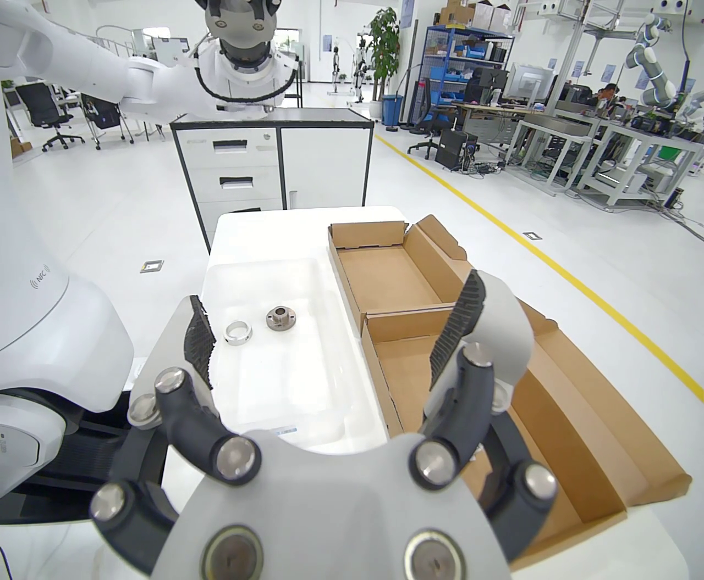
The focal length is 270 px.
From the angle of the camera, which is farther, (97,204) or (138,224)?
(97,204)

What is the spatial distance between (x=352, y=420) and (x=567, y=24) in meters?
5.725

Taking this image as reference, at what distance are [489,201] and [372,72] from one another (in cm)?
421.6

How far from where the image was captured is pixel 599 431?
311 millimetres

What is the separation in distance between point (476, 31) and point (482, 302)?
6225 mm

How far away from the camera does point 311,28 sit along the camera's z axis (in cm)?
475.8

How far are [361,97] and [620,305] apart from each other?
17.925ft

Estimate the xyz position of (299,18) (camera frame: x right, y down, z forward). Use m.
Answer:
(-0.708, -4.777, 4.652)

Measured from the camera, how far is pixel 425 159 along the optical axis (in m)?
3.848

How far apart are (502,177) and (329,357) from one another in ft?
13.096

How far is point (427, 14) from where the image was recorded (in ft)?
14.567

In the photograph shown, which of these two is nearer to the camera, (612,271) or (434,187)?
(612,271)

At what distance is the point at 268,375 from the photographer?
42.1 cm

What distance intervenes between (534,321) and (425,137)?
5.015 metres

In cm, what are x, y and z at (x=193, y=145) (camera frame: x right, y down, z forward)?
(-53.0, -48.7, 96.2)

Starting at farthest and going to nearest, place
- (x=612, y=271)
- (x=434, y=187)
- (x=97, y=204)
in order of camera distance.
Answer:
1. (x=434, y=187)
2. (x=97, y=204)
3. (x=612, y=271)

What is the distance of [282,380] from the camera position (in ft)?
1.367

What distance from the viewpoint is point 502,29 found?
416.5cm

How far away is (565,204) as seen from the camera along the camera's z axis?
2850mm

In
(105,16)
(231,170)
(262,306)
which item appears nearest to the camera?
(262,306)

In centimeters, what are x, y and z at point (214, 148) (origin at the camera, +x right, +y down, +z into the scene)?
(-46.5, -48.6, 98.4)

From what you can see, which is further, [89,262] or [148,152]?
[148,152]

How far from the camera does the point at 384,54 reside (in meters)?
4.694
